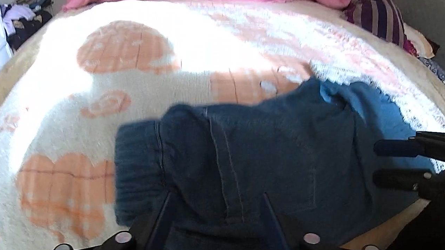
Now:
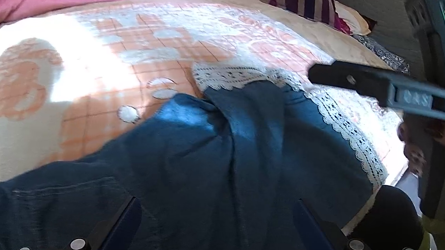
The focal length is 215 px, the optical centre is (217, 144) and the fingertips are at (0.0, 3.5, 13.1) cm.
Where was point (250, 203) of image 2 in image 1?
[367, 159]
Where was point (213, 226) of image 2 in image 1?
[348, 168]
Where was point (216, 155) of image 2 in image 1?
[346, 122]
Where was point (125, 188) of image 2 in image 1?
[294, 130]
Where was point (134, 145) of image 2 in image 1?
[291, 105]
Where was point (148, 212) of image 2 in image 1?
[309, 150]
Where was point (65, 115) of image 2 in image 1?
[211, 78]
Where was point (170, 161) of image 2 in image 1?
[316, 121]
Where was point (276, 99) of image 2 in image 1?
[374, 96]
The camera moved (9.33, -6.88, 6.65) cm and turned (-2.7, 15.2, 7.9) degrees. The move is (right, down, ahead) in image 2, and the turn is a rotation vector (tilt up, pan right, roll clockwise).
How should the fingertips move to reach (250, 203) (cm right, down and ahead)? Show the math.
In image 1: (367, 159)
Lens distortion: significant, but it mostly cancels in the depth
With the camera's turn undone = (367, 159) rotated by (2.7, -15.2, -7.9) degrees = (294, 133)
Disparity in y = 133 - 203 = -70 px
Pixels from centre = 133 - 144 = -11 px
Depth = (focal length · move down - pixels from centre · move ahead) / disparity = (215 · (-6.88) - (-11) · 6.65) / (-70) = (-1479.2 - (-73.15)) / (-70) = -1406.05 / (-70) = 20.1 cm
Right of the camera ≈ 3.2 cm
Down from the camera ≈ 5.7 cm
From the fingertips = (right, down, depth) - fingertips = (3.2, 5.7, 20.1) - (0.0, 3.5, 13.1) = (3.2, 2.2, 7.0) cm
Would closing now pinch that exact spot? no
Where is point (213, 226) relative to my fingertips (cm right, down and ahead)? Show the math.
In image 1: (348, 168)
Lens distortion: significant, but it mostly cancels in the depth
With the camera's turn undone = (348, 168) rotated by (2.7, -15.2, -7.9) degrees = (280, 143)
Disparity in y = 143 - 226 = -83 px
Pixels from centre = 143 - 144 = -1 px
Depth = (focal length · move down - pixels from centre · move ahead) / disparity = (215 · (-6.88) - (-1) · 6.65) / (-83) = (-1479.2 - (-6.65)) / (-83) = -1472.55 / (-83) = 17.7 cm
Right of the camera ≈ -0.3 cm
Down from the camera ≈ 7.1 cm
From the fingertips = (right, down, depth) - fingertips = (-0.3, 7.1, 17.7) - (0.0, 3.5, 13.1) = (-0.3, 3.6, 4.6) cm
Would closing now pinch that exact spot? no
